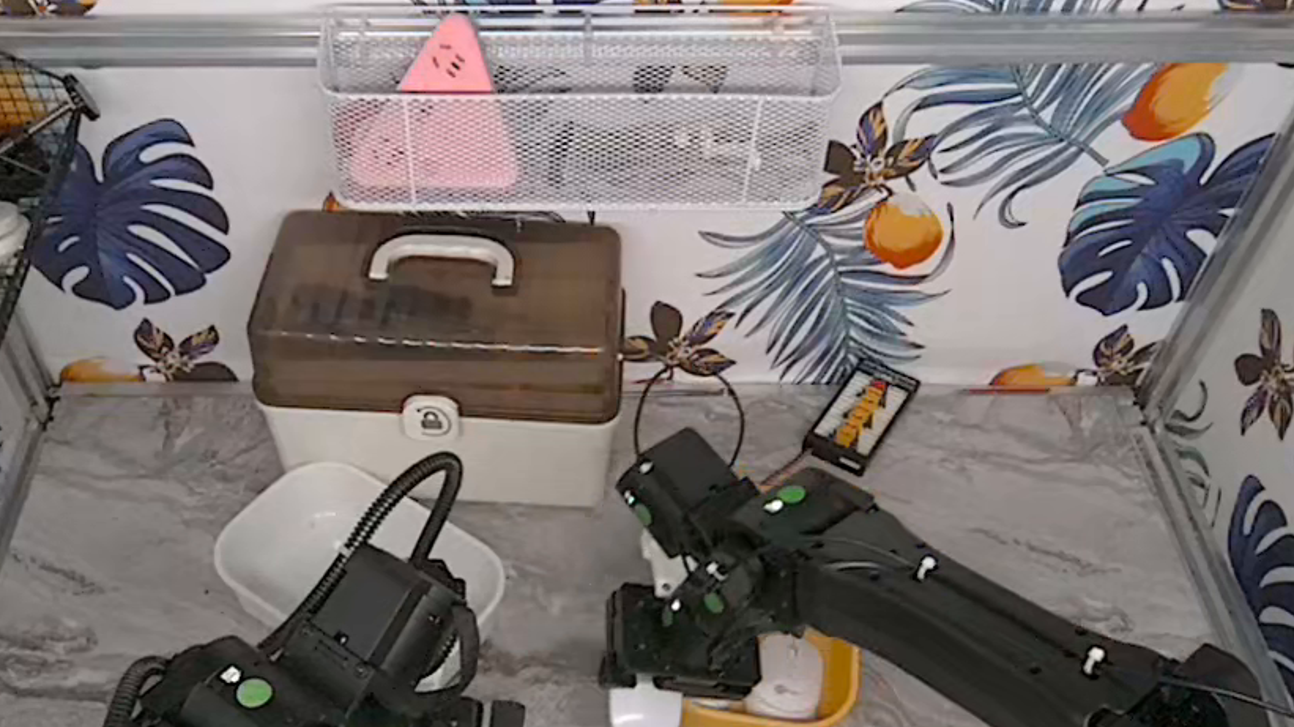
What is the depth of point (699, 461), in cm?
72.9
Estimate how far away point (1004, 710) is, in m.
0.545
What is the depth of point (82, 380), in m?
1.262
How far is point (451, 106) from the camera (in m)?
0.943
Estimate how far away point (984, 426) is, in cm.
121.0
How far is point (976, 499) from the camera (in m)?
1.158
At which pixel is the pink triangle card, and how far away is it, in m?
(442, 133), 0.885 m
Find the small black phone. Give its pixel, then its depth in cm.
(864, 412), 119.9 cm
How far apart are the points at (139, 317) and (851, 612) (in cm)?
86.6
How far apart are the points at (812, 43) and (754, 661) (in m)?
0.496
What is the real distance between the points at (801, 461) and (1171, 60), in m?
0.461
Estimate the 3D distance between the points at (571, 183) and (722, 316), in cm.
32.6
